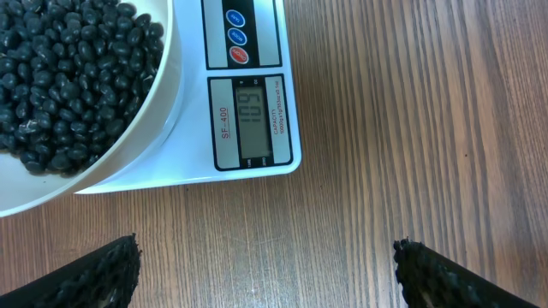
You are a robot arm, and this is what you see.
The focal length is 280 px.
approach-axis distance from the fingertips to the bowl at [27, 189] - 5.8 centimetres.
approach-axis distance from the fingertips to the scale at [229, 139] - 11.2 centimetres.
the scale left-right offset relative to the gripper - Left by 3.2 centimetres.
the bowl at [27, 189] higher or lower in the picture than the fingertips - Higher.
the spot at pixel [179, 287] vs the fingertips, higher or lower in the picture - Lower.
